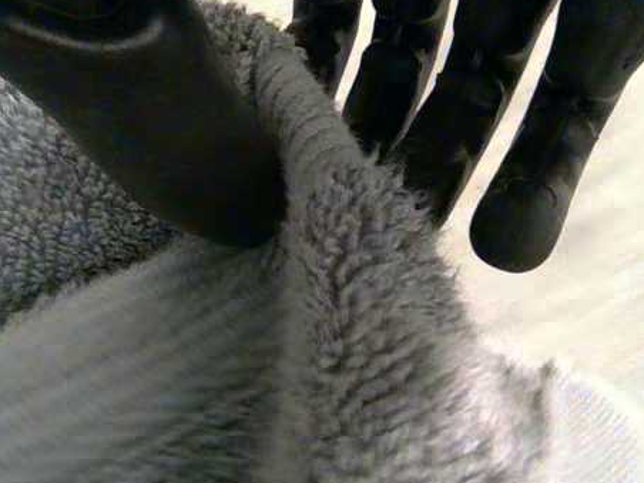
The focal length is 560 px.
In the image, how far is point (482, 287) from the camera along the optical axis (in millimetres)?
481

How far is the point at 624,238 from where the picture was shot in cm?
44.8

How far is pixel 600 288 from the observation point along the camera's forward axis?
17.62 inches

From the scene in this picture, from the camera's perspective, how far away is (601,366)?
436 millimetres

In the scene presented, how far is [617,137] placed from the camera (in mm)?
465

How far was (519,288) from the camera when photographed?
0.470 m

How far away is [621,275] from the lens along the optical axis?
1.455ft

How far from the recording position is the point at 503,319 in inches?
18.54
